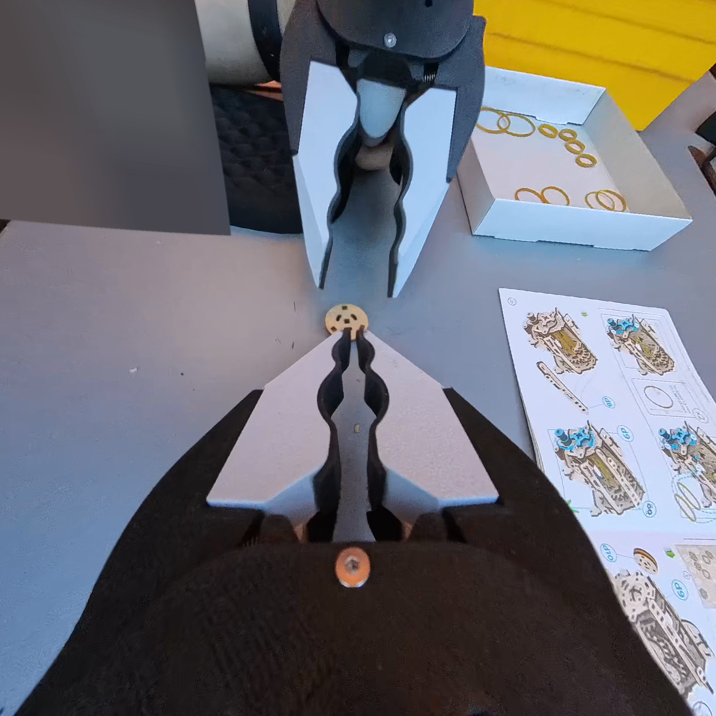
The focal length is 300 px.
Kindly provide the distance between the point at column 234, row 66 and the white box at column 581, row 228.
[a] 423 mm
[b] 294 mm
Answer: b
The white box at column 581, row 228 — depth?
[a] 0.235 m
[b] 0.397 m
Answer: a
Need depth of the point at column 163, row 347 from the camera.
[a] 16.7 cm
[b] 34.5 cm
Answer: a
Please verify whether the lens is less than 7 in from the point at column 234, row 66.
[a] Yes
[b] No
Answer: b
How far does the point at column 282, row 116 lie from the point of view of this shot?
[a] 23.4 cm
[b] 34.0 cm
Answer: a
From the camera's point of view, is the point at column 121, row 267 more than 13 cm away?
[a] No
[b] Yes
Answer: b
